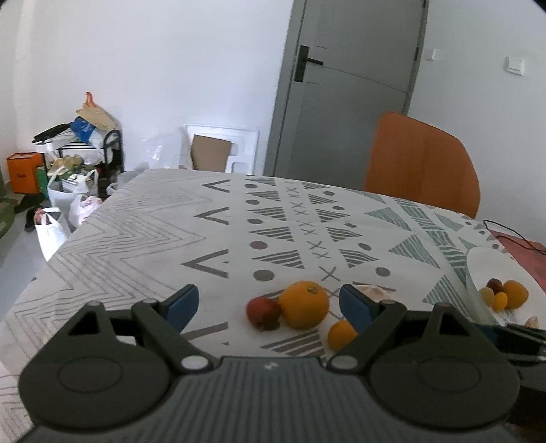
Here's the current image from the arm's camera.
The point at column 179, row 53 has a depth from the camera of 4 feet.
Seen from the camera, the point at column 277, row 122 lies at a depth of 5 feet.
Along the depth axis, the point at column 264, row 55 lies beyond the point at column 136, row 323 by 4 feet.
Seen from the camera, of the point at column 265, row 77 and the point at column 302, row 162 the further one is the point at column 302, row 162.
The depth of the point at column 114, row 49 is 4 feet.
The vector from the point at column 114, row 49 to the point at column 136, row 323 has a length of 6 feet.
